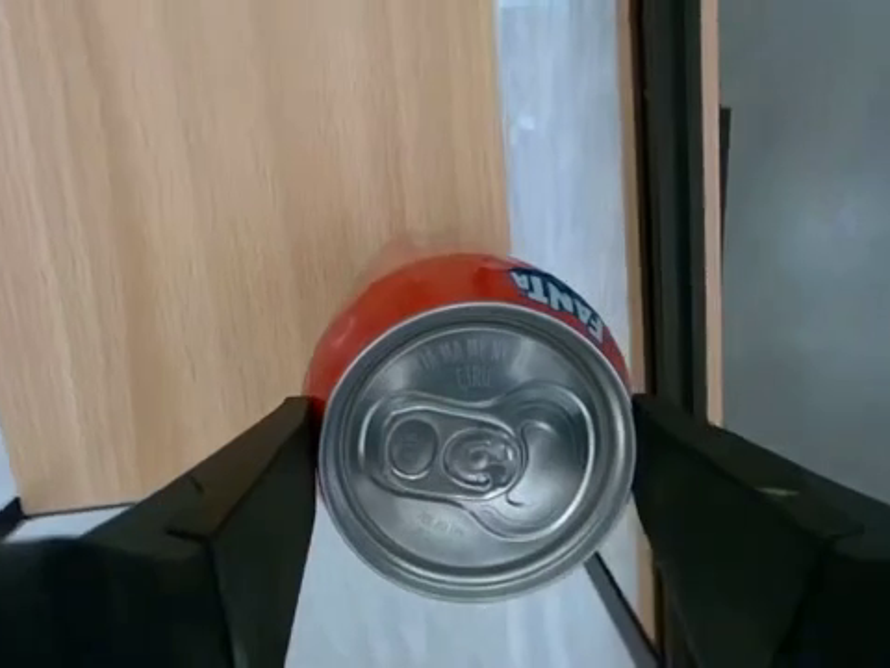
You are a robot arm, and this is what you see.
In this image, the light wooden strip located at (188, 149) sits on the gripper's left.
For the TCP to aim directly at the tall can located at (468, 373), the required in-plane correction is 2 millimetres left and 15 millimetres up.
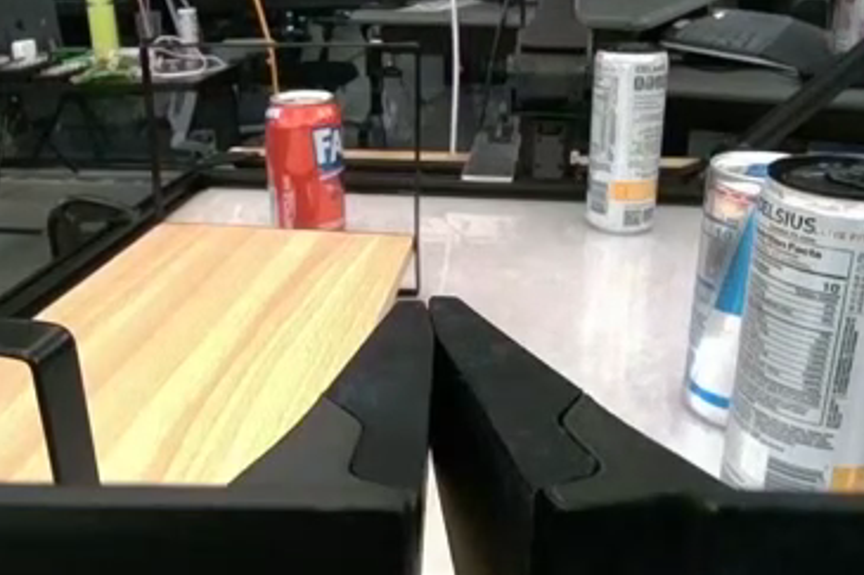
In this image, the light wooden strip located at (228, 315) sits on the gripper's left.
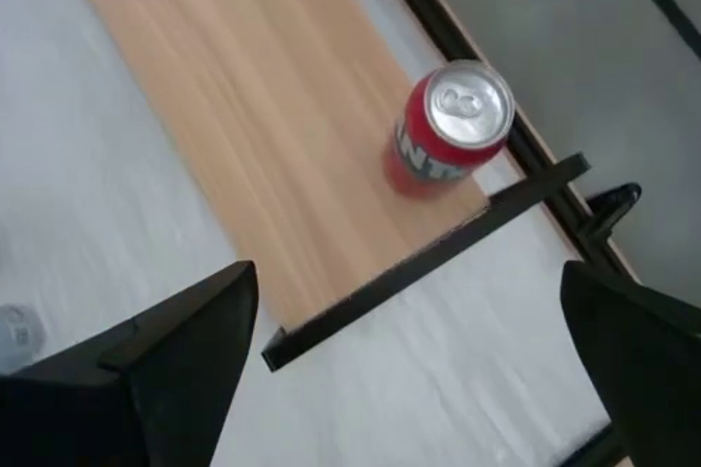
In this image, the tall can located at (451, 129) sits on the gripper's right.
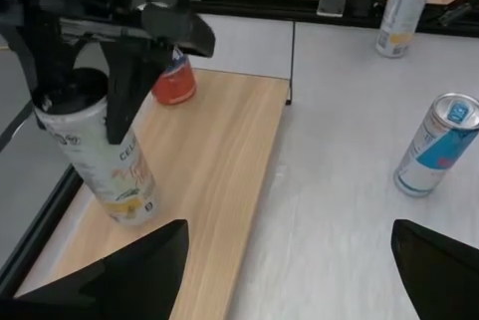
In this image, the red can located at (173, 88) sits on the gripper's left.
